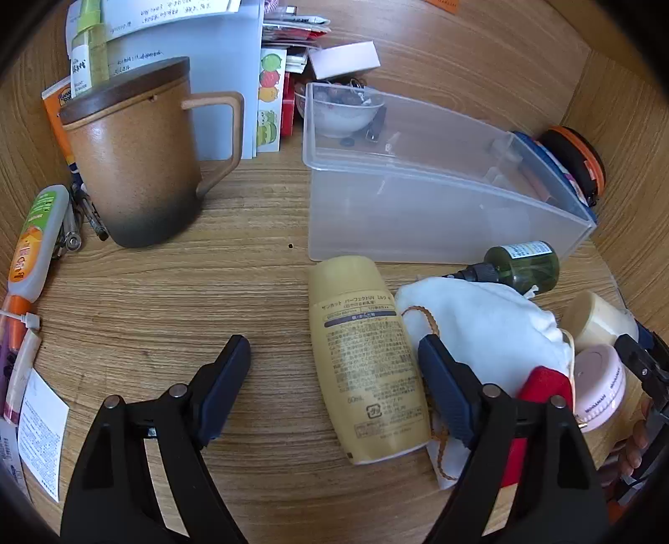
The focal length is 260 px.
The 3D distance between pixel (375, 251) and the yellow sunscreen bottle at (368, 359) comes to 3.2 in.
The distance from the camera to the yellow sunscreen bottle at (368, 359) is 3.8 in.
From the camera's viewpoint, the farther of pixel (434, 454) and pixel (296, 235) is pixel (296, 235).
